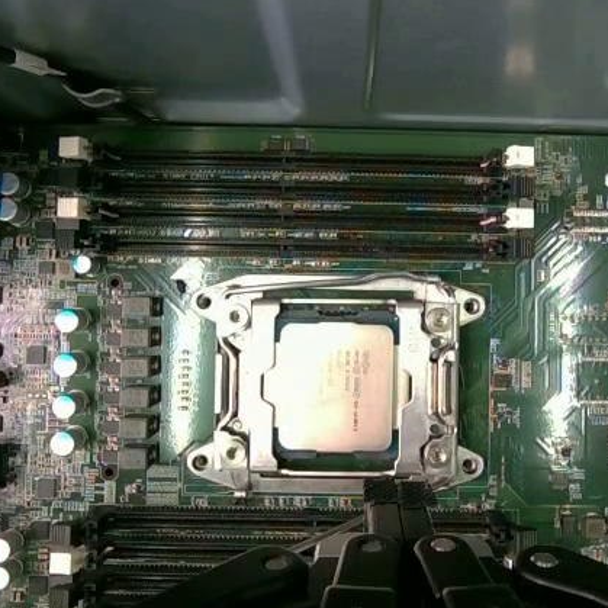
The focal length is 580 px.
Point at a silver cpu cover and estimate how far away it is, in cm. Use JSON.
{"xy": [338, 367], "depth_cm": 19.3}
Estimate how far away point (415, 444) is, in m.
0.19
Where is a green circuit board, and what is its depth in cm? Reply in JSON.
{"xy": [584, 343], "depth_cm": 20.4}
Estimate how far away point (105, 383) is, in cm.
20.0
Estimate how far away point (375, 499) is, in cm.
14.7
